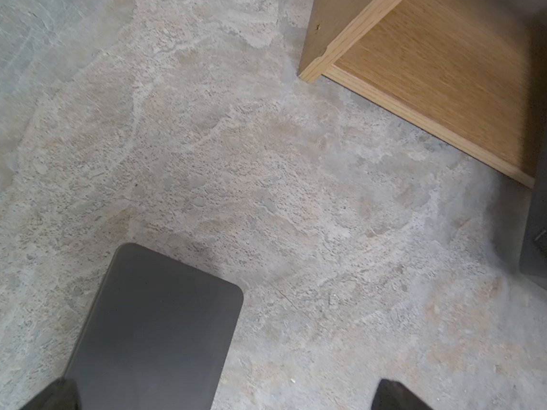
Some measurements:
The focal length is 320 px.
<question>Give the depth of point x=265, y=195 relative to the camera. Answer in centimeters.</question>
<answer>20.5</answer>
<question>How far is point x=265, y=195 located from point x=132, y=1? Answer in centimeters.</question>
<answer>13.5</answer>
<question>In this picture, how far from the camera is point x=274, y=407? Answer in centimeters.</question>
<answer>18.8</answer>
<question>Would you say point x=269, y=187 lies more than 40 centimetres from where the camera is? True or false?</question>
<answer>False.</answer>
